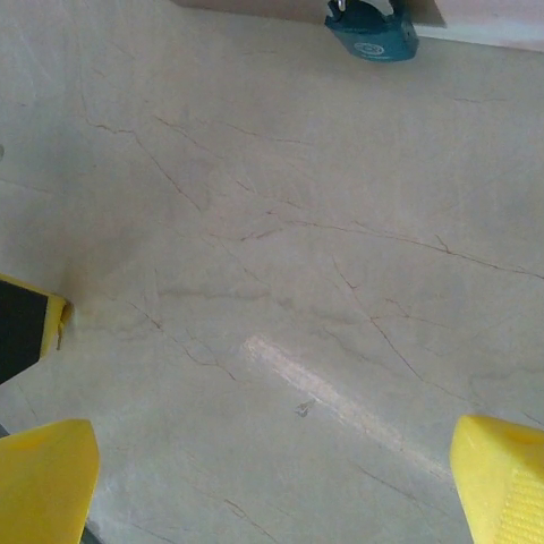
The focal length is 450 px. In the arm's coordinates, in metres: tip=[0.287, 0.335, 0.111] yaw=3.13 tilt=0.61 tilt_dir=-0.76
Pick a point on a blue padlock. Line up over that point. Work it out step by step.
Blue padlock: pixel (371, 32)
Going straight down, the gripper lands at: (382, 346)
Gap right in the picture ~ 0.007 m, after correcting for the viewing angle (in raw pixels, the point is left of the landing spot)
Gap up in the picture ~ 0.105 m
Picture right, in the arm's axes = (cos(yaw), sin(yaw)) = (cos(3.13), sin(3.13)) = (-1.000, 0.012)
Picture up, in the arm's axes = (-sin(yaw), cos(yaw)) = (-0.012, -1.000)
Move = gap right * picture right + gap up * picture up = 0.007 * (-1.000, 0.012) + 0.105 * (-0.012, -1.000) = (-0.008, -0.105) m
Goal = tip + move = (0.287, 0.335) + (-0.008, -0.105) = (0.279, 0.230) m
Length of the move = sqrt((-0.008)**2 + (-0.105)**2) = 0.105 m
Lined up to begin with (within 0.02 m)? 0.105 >= 0.02, so no
